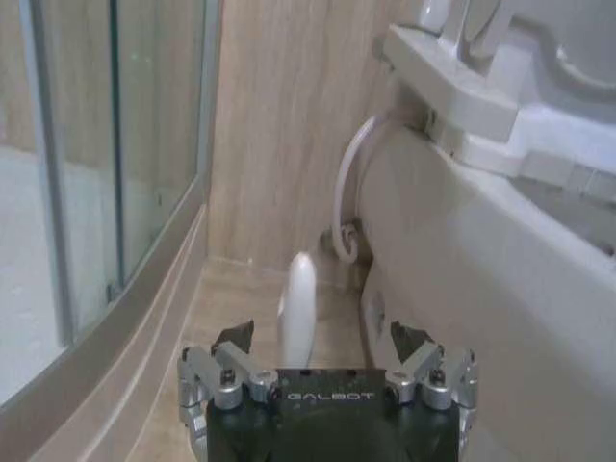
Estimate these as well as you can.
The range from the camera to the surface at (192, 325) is 670 millimetres.
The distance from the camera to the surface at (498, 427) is 332 millimetres.
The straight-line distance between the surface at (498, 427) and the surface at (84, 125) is 509 millimetres.
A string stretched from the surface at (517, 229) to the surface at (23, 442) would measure 518 millimetres.
